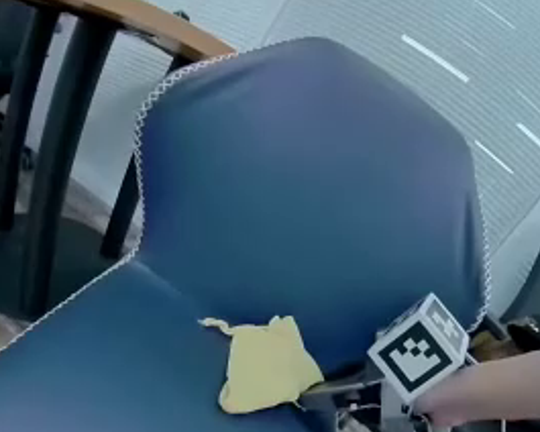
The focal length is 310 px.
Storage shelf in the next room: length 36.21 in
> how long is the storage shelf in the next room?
The storage shelf is 36.21 in long.
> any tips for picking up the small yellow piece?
Pinch a raised fold and lift gently
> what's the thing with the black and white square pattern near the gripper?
A fiducial marker cube
> How far from the camera would you say pixel (433, 180) is? Use centimeters.
37.2
> At what distance from the camera does pixel (453, 367) appear? Use centimeters.
23.6
> From the viewpoint of this shot, is the spot at pixel (76, 386) under 9 cm away?
No.
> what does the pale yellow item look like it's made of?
Thin, soft fabric
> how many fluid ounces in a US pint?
16 fluid ounces
